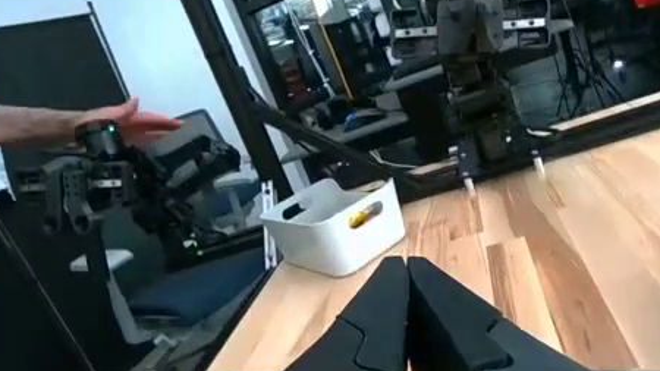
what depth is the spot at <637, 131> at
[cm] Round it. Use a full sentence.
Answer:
The distance from the camera to the spot at <637, 131> is 66 centimeters.
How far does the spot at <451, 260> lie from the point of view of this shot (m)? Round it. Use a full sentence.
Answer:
From where the picture was taken, the spot at <451, 260> is about 0.54 meters away.
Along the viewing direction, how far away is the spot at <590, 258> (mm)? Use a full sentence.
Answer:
The distance from the camera to the spot at <590, 258> is 427 millimeters.
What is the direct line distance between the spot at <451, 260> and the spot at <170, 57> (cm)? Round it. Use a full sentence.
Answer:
The actual distance between the spot at <451, 260> and the spot at <170, 57> is close to 311 centimeters.
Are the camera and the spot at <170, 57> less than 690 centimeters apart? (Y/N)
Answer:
Y
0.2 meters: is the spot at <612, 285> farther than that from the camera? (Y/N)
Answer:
Y
